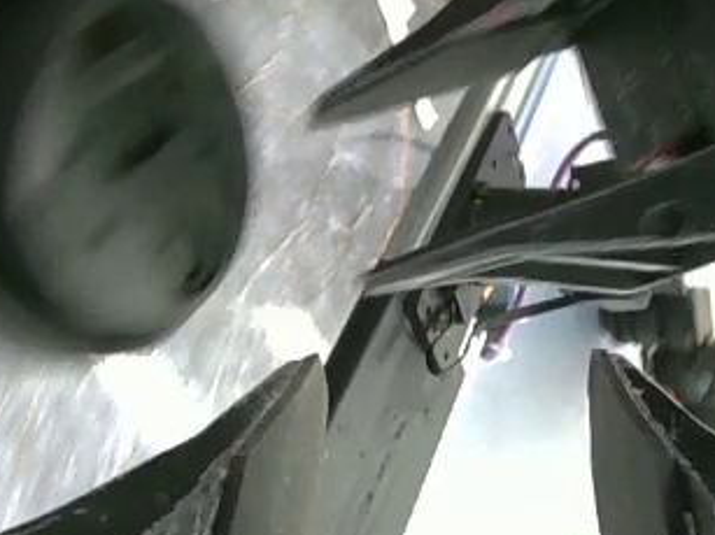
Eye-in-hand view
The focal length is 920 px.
- What depth would a depth sensor at the camera report for the cup at x=31, y=150 in metres? Tell me briefly.
- Around 0.17 metres.
- Depth estimate for the point at x=315, y=222, please. Use metres. Tell me briefly.
- The camera is 0.45 metres from the point at x=315, y=222.
- Would you say the point at x=415, y=359 or the point at x=713, y=119 is farther from the camera? Tell me briefly.
- The point at x=415, y=359 lies farther out.
- Work out how far the point at x=404, y=22 is from the camera's viewpoint. Use metres. Tell me briefly.
- Around 0.52 metres.
- How far into the scene is the point at x=662, y=159, counting from the camera in metres? Tell me briefly.
- 0.23 metres, roughly.
- I need to know if the point at x=357, y=187 is closer than 0.2 metres to the camera.
- No
